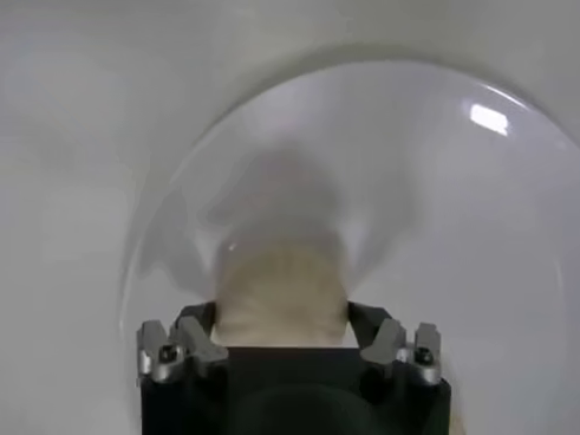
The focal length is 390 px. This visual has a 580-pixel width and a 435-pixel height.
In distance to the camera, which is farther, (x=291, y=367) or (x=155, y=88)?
(x=155, y=88)

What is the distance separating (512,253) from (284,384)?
0.191 meters

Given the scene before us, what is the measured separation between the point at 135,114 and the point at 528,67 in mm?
258

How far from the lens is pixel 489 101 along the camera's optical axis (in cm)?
24.6

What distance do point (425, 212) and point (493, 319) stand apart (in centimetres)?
8.3

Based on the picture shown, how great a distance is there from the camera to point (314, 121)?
0.773ft

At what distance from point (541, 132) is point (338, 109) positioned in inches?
5.16

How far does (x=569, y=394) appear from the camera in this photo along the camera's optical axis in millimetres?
263

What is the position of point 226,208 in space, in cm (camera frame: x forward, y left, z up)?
(23.4, 3.9, 0.5)

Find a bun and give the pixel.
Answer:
(278, 290)

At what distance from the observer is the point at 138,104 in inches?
9.29

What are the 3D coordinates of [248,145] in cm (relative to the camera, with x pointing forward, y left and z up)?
(23.2, 2.5, 4.3)

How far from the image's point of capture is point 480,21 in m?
0.261

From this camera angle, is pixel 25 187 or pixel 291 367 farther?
pixel 25 187

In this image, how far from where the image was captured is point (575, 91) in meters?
0.269

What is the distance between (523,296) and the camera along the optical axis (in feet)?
0.852

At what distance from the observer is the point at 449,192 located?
0.823ft
